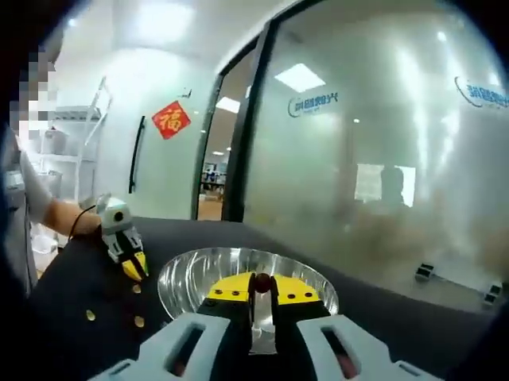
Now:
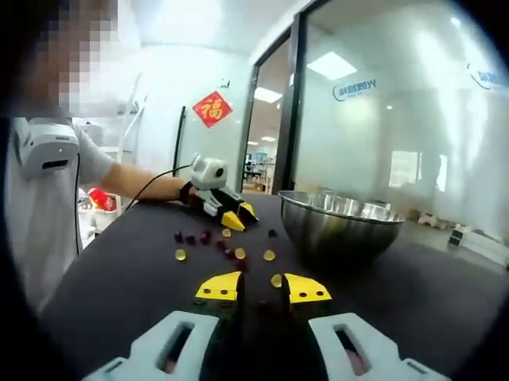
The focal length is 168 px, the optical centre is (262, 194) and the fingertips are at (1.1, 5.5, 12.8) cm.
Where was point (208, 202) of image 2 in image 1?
[111, 248]
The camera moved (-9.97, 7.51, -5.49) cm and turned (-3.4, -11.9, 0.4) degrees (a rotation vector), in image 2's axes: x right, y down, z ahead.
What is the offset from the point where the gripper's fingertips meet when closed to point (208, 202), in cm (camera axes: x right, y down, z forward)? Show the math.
Same point in image 1: (111, 248)
Lens distortion: too large to triangulate
Depth ≈ 34.5 cm
Right of the camera ≈ -11.3 cm
Down from the camera ≈ 1.6 cm
Offset = (right, down, depth) - fingertips = (-11.3, 1.6, 34.5) - (1.1, 5.5, 12.8) = (-12.4, -3.9, 21.7) cm
Between the fingers? no
